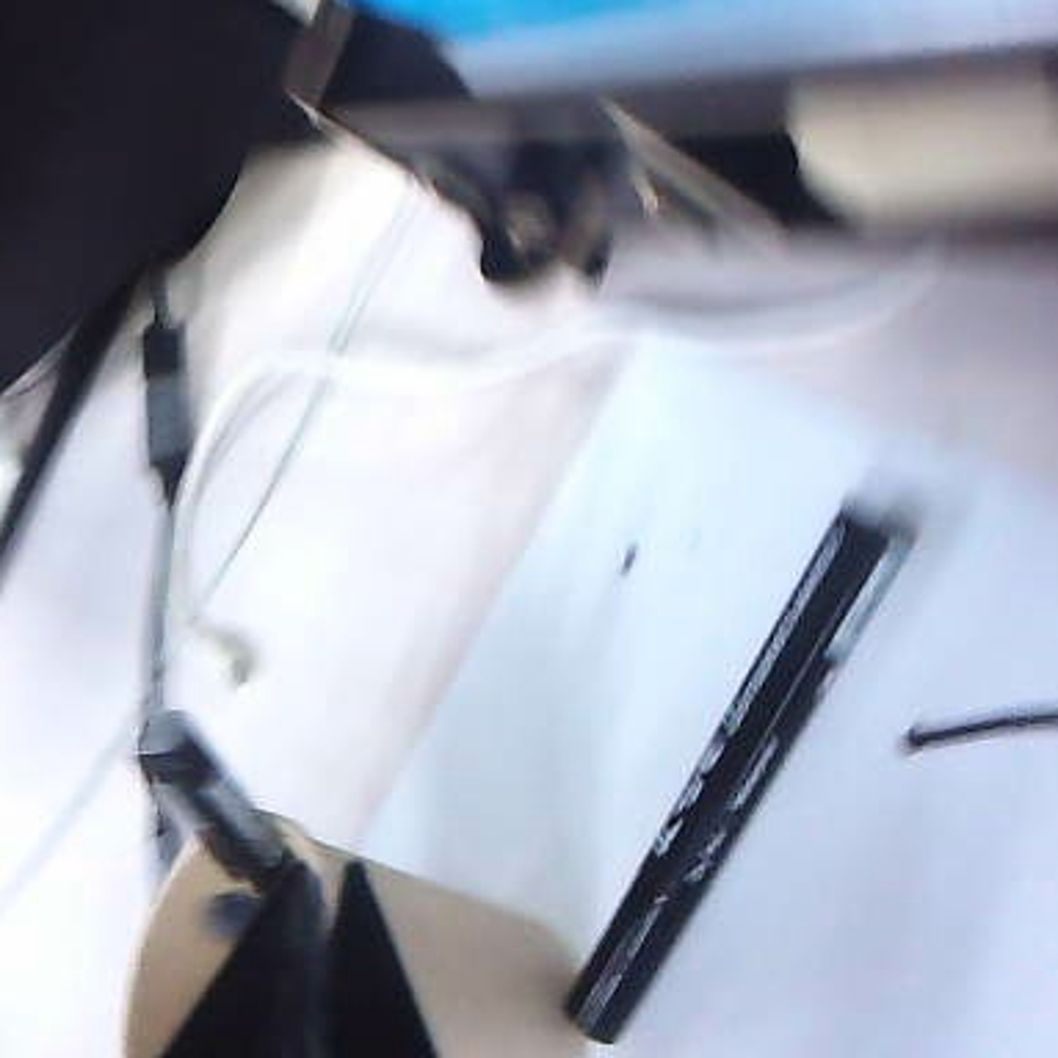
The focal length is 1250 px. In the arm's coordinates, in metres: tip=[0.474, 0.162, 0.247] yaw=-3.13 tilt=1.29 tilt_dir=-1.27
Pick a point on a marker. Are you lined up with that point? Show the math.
Marker: pixel (741, 769)
Going straight down, the gripper lands: right of the image
Offset right in the image ≈ -0.079 m
Offset up in the image ≈ 0.076 m
Image right, in the arm's axes = (cos(yaw), sin(yaw)) = (cos(-3.13), sin(-3.13)) = (-1.000, -0.012)
Image up, in the arm's axes = (-sin(yaw), cos(yaw)) = (0.012, -1.000)
Move = offset right × image right + offset up × image up = -0.079 × (-1.000, -0.012) + 0.076 × (0.012, -1.000) = (0.080, -0.075) m
New position = tip + move = (0.474, 0.162) + (0.080, -0.075) = (0.554, 0.087) m
Distance to move = √(0.080² + (-0.075)²) = 0.110 m
Lined up (within 0.02 m)? 0.110 ≥ 0.02, so no
